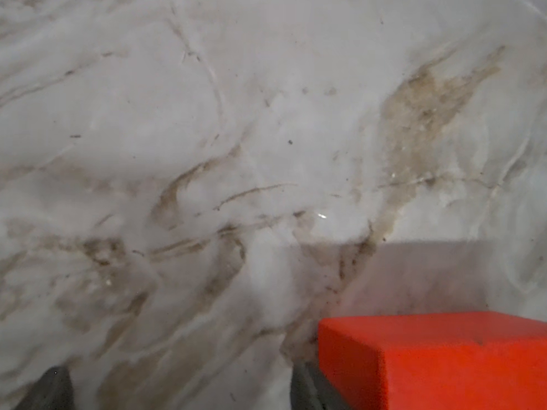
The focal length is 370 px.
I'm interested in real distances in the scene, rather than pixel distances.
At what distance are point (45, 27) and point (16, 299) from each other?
2.83 inches

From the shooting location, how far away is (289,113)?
0.121 meters

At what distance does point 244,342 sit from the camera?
0.111 metres

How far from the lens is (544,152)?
6.20 inches

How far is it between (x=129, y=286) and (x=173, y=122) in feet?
0.151

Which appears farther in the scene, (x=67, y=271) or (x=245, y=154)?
(x=245, y=154)

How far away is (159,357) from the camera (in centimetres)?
10.2

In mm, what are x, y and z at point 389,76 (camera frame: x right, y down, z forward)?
(37, -40, 136)

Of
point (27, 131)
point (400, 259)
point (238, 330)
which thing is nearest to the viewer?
point (27, 131)

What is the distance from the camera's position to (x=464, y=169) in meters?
0.144

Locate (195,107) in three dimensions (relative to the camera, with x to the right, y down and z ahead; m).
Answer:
(-0.024, -0.027, 0.110)

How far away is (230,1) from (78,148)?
0.065 metres

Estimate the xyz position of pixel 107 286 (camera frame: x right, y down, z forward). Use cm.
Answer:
(-4.6, 2.1, 9.7)

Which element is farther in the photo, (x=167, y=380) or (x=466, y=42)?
(x=466, y=42)

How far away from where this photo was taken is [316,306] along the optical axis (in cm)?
12.0

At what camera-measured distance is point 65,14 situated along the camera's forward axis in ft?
0.315

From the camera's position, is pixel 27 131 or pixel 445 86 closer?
pixel 27 131

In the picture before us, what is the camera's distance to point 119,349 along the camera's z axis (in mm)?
98

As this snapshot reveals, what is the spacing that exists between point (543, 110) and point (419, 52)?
0.051m

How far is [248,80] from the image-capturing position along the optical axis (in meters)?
0.117

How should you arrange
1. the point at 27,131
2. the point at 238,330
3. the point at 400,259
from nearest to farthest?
the point at 27,131 → the point at 238,330 → the point at 400,259
